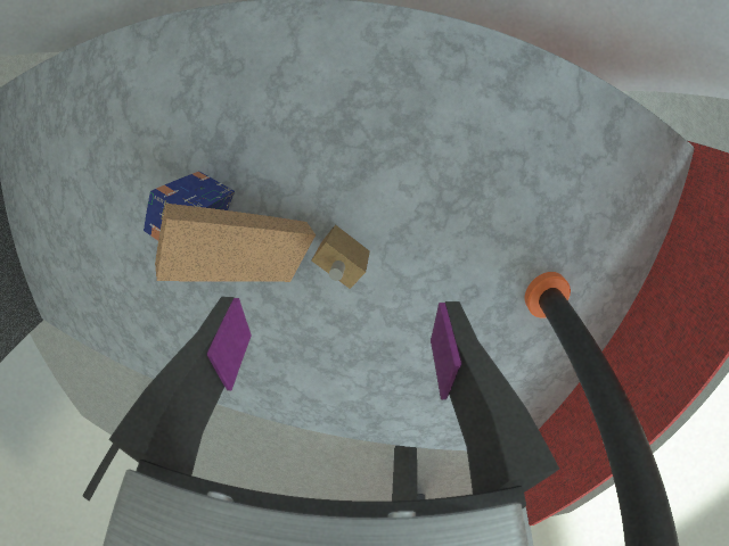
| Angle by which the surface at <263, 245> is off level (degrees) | 44 |
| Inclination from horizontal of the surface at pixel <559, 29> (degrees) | 90 |
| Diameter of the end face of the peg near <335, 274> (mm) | 19 |
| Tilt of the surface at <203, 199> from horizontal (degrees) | 90 |
